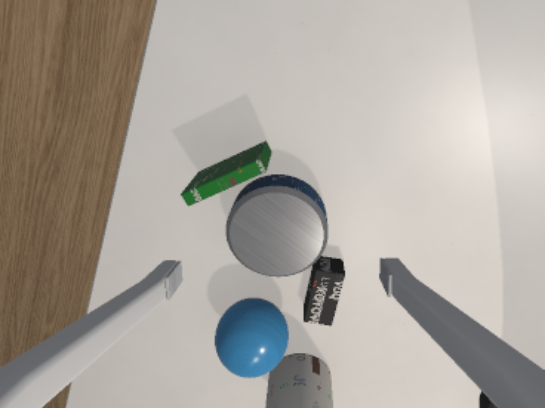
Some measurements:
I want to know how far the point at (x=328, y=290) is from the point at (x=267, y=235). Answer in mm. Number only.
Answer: 81
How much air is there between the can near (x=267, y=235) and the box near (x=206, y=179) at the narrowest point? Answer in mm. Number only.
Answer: 15
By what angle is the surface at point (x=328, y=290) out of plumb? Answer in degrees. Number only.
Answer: 90
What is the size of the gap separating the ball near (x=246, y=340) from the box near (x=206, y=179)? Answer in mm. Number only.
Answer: 111
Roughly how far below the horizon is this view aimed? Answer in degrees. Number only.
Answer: 65
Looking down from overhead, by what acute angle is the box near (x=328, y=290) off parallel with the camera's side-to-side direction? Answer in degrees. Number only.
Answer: 81
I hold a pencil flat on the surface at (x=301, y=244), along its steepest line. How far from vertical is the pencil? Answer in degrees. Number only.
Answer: 90
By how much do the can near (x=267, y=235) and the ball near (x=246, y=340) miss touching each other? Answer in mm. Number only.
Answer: 32
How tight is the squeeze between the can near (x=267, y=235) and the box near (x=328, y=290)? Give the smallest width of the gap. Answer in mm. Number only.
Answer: 9
